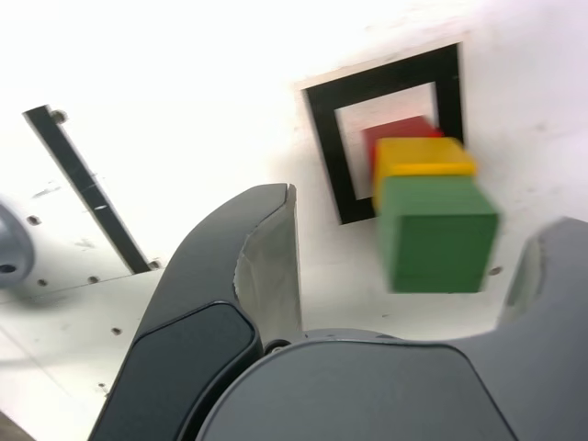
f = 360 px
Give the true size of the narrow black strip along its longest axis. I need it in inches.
5.9 inches or so.
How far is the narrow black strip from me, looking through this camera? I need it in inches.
It's about 10.9 inches away.
